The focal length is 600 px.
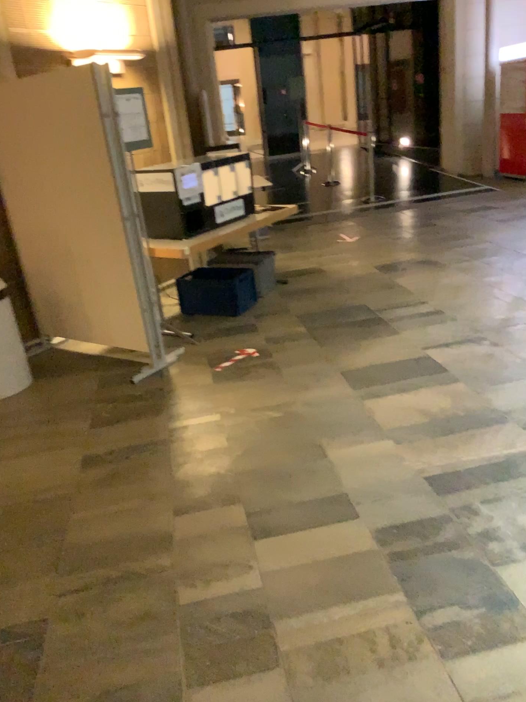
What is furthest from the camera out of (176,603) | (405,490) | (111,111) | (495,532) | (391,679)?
(111,111)

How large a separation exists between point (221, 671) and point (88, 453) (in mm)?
1613

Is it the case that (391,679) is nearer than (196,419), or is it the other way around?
(391,679)

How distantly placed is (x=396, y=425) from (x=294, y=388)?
75cm

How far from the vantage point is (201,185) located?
475cm

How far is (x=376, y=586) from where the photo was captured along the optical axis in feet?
6.82

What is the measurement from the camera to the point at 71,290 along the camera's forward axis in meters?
4.38

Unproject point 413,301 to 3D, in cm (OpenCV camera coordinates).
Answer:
(121, -40, 482)

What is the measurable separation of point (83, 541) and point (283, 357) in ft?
6.44

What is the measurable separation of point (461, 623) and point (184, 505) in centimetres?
124

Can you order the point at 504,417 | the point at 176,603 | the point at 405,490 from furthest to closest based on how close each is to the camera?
the point at 504,417 → the point at 405,490 → the point at 176,603

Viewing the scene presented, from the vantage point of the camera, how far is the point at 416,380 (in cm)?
350

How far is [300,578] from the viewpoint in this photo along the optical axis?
2159 millimetres

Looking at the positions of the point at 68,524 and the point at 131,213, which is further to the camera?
the point at 131,213

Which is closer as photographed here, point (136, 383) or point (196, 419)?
point (196, 419)

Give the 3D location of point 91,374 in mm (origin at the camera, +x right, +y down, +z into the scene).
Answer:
(-1195, 166, 4184)

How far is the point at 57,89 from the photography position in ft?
12.0

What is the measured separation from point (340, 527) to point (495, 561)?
0.58m

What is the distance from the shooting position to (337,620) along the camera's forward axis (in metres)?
1.96

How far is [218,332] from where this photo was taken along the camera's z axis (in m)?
4.69

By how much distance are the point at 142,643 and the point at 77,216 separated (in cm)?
289

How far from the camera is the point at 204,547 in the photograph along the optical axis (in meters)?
2.37

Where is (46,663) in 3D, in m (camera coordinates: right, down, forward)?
(-0.70, 1.00, 1.94)
